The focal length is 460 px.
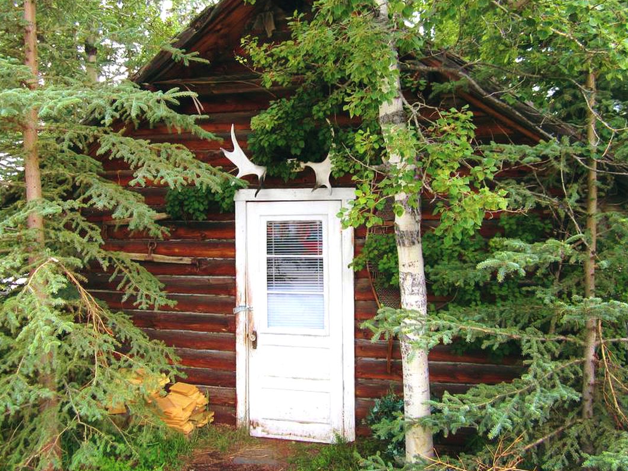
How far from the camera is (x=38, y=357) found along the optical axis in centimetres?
302

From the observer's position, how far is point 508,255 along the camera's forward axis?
2558 mm

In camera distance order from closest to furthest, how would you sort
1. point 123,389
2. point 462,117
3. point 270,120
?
point 462,117 < point 123,389 < point 270,120

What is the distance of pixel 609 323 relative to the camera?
322 cm

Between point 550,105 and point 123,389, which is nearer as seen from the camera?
point 123,389

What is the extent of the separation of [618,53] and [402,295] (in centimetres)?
195

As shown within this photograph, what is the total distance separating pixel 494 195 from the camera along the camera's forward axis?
2505 mm

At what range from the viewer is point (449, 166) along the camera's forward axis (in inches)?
105

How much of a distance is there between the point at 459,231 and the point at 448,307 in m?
1.15

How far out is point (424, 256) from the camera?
3836 mm

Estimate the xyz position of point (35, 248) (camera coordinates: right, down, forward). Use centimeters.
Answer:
(-207, 9, 337)

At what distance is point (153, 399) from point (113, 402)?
111cm

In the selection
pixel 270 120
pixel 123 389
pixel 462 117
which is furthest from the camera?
pixel 270 120

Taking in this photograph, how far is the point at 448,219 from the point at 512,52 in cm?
130

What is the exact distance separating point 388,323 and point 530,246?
3.14 ft

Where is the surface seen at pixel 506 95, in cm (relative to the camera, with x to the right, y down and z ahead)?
(142, -103, 340)

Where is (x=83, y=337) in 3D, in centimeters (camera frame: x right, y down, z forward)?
(-168, 74, 332)

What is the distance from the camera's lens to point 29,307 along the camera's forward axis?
2839mm

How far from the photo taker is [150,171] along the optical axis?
3691 mm

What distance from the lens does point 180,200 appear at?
14.7 feet

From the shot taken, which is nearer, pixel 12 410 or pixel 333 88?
pixel 12 410

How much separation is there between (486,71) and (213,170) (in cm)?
243

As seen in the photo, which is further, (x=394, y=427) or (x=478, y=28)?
(x=478, y=28)
